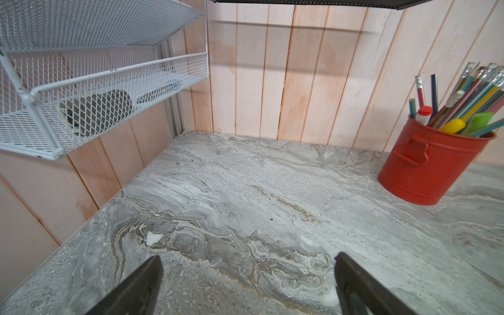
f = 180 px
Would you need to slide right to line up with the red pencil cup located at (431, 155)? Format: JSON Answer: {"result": true}
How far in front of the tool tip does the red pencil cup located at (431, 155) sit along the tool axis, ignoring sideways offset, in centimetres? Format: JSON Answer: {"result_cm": 16.5}
